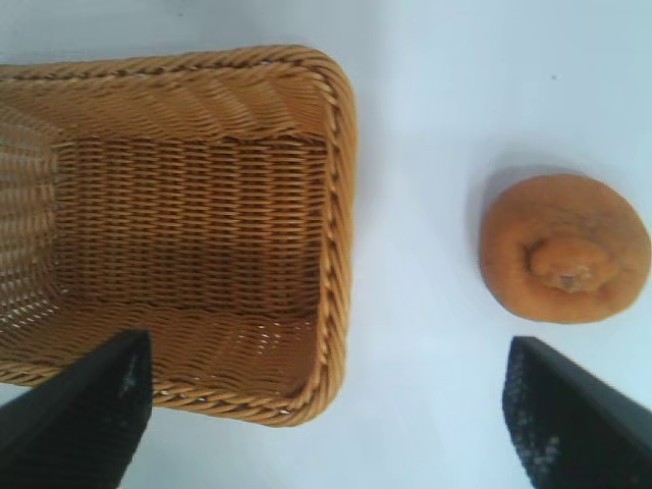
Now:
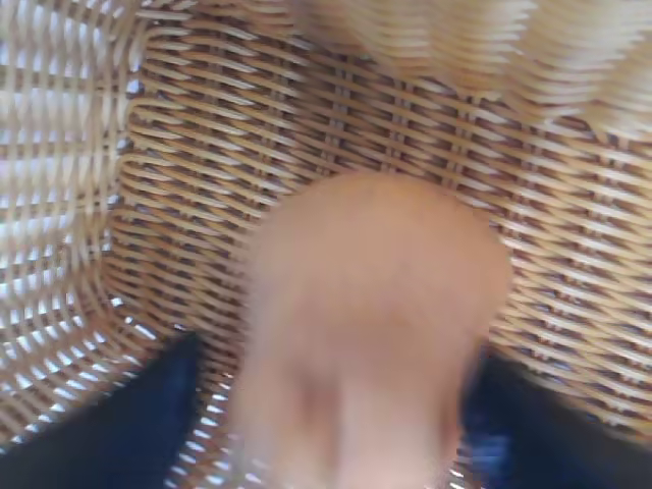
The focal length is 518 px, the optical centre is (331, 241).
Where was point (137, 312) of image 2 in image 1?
[77, 291]
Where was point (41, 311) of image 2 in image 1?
[24, 297]
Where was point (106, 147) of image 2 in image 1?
[46, 211]
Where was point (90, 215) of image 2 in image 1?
[43, 246]
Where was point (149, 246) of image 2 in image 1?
[74, 253]
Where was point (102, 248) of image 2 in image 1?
[54, 263]
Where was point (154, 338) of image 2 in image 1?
[87, 302]
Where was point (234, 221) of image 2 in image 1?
[111, 228]
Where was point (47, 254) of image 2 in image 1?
[25, 269]
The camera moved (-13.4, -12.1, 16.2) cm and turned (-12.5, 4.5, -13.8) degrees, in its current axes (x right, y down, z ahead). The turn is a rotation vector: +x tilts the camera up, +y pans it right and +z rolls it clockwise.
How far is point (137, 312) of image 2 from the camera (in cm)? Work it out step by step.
Match in image 1: (77, 291)
Lens distortion: small
With the camera's turn undone = (77, 291) rotated by (12.5, -4.5, 13.8) degrees = (29, 107)
Parallax in y = 107 − 312 = -205 px
Pixels from centre = 107 − 241 = -134 px
Depth = (focal length × move down − pixels from centre × move ahead) ÷ parallax = (518 × (-12.1) − (-134) × 16.2) ÷ (-205) = (-6267.8 − (-2170.8)) ÷ (-205) = -4097 ÷ (-205) = 20.0 cm
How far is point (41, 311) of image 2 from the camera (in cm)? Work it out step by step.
Match in image 1: (24, 297)
Lens distortion: small
With the camera's turn undone = (24, 297) rotated by (12.5, -4.5, 13.8) degrees = (-30, 99)
Parallax in y = 99 − 311 = -212 px
Pixels from centre = 99 − 241 = -142 px
Depth = (focal length × move down − pixels from centre × move ahead) ÷ parallax = (518 × (-12.1) − (-142) × 16.2) ÷ (-212) = (-6267.8 − (-2300.4)) ÷ (-212) = -3967.4 ÷ (-212) = 18.7 cm
